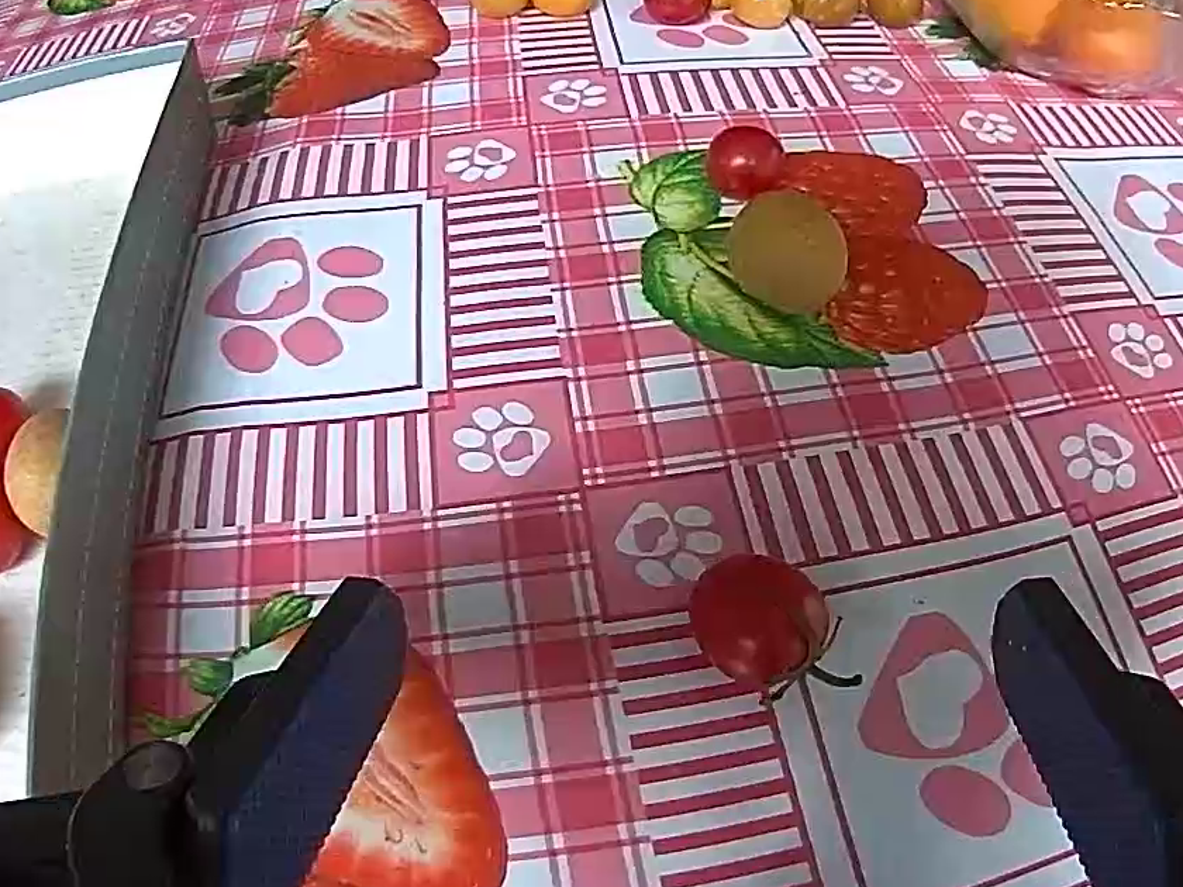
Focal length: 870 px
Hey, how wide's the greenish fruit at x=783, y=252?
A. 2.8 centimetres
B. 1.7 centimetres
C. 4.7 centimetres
A

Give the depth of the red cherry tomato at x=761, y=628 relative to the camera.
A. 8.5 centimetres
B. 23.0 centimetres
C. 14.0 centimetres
C

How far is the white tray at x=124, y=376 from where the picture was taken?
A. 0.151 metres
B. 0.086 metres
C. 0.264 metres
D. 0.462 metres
A

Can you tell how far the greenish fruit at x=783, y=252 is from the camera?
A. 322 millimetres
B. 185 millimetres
B

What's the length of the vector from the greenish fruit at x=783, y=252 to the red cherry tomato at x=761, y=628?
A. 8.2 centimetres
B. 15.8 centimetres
A

